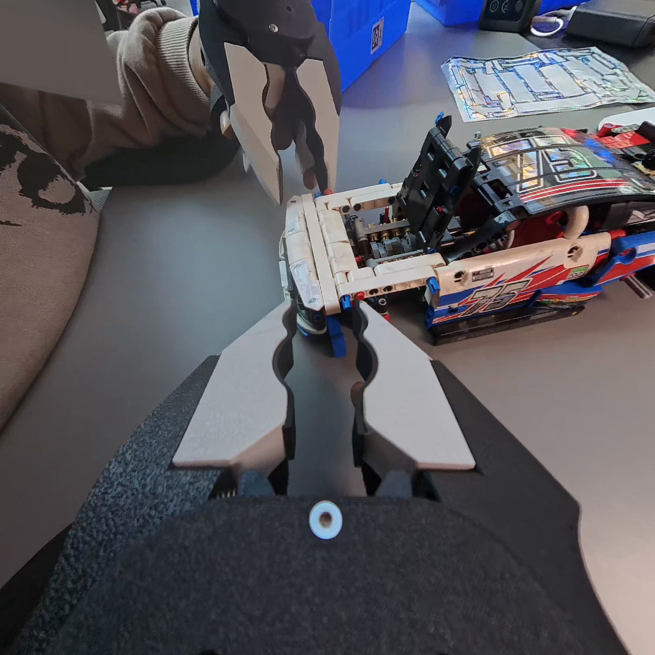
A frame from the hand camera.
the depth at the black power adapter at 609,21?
0.355 m.

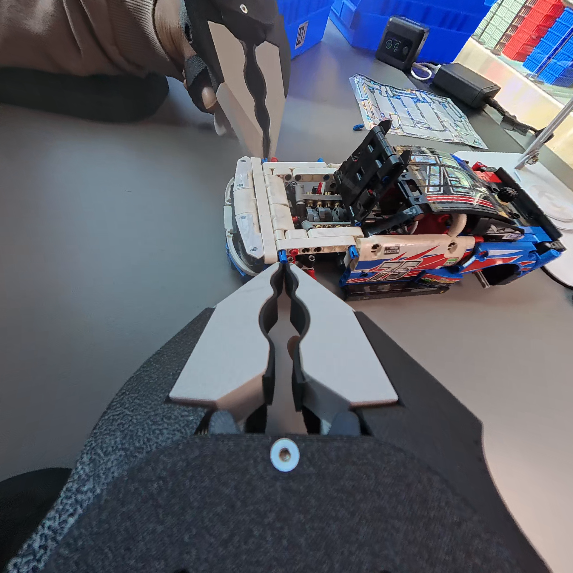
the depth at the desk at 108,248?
0.182 m.

